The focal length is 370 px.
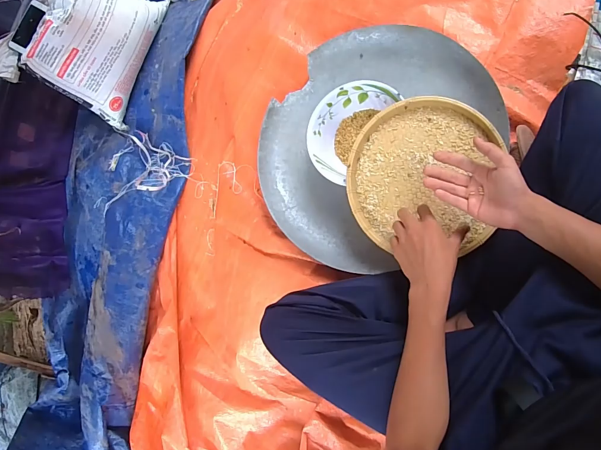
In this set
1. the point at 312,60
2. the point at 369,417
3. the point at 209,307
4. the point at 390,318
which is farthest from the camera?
the point at 209,307

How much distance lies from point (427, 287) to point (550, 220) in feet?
0.590

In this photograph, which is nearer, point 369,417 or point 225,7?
point 369,417

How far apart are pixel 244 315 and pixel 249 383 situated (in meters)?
0.182

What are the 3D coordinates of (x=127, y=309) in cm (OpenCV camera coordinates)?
(-44.6, 22.2, 84.6)

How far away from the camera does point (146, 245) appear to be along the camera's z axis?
2.877 feet

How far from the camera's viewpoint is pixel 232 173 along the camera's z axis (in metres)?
0.825

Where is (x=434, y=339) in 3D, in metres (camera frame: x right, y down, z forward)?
(0.164, 0.149, 0.424)

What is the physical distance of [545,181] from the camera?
0.414 metres

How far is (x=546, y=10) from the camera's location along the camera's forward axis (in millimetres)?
516

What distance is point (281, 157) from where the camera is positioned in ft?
2.495

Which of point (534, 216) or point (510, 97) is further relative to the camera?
point (510, 97)

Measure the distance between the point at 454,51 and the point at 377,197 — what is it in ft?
1.043

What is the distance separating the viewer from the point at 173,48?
90.6 centimetres

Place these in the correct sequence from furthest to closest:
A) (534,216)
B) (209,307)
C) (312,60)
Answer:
(209,307), (312,60), (534,216)

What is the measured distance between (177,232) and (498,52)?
0.868 metres

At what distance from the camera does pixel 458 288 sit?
555mm

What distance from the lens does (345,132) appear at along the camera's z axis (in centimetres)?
70.1

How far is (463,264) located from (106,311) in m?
0.823

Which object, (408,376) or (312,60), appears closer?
(408,376)

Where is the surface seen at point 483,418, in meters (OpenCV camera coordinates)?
(0.207, 0.240, 0.354)

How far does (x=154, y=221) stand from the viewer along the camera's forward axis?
0.896 metres

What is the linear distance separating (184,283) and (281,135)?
455mm
